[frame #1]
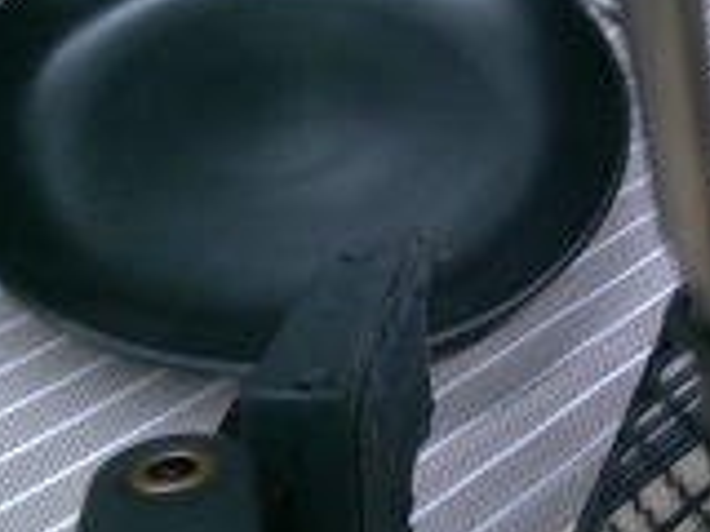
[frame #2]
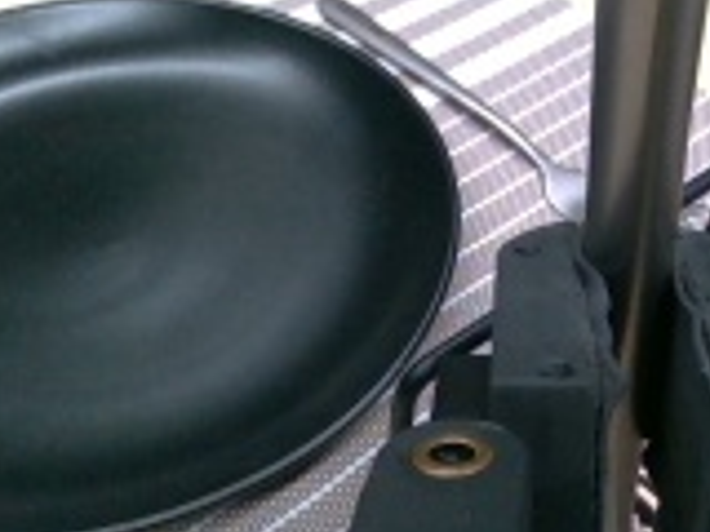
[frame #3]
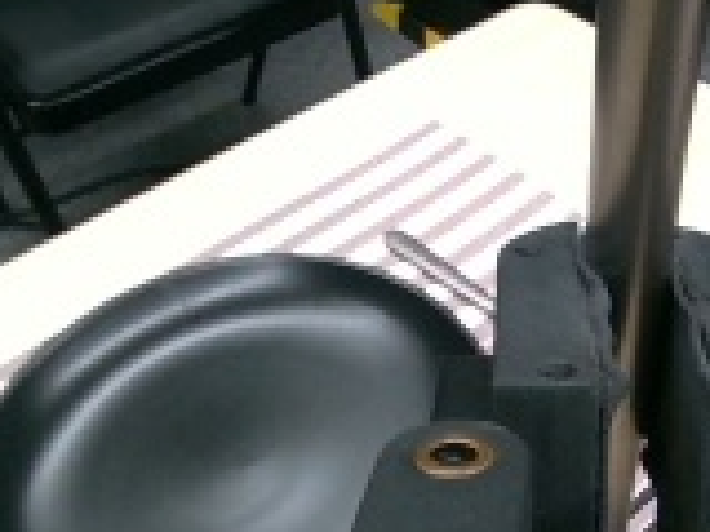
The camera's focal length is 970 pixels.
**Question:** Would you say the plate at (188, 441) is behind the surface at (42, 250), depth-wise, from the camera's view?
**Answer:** No.

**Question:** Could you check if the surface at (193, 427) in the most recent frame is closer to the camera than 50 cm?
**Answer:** Yes.

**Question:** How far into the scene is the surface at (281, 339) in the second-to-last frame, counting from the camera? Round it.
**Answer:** 29 cm.

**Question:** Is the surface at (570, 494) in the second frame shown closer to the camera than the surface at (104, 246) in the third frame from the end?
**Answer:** Yes.

